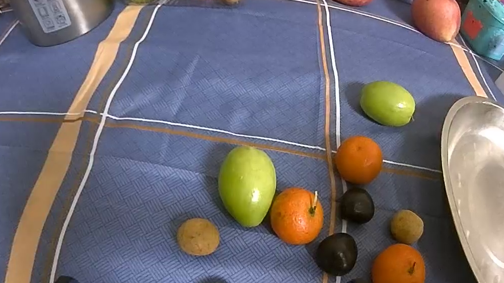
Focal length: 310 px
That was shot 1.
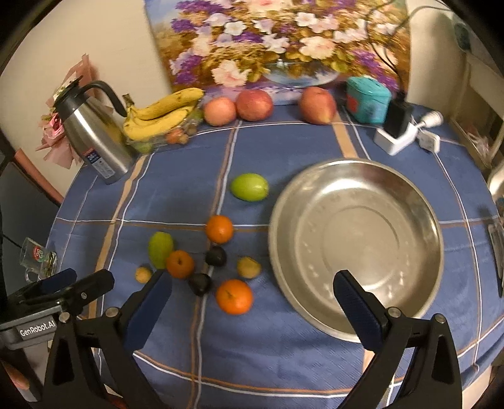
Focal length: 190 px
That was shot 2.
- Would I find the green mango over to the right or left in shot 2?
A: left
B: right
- A
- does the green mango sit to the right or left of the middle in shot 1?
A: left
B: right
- B
